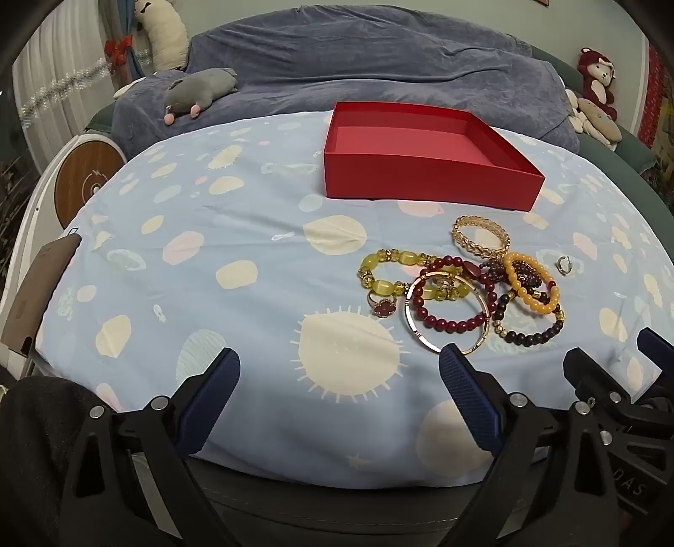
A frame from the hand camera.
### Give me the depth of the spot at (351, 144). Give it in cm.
34.2 centimetres.

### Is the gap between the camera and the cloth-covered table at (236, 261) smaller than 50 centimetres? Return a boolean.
True

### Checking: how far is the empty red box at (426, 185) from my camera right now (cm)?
23.1 centimetres.

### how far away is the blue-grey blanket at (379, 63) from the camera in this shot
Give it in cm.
95.1 centimetres.

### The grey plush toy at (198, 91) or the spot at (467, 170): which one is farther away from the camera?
The grey plush toy at (198, 91).

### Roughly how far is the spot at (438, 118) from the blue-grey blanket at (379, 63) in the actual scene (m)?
0.954 metres.

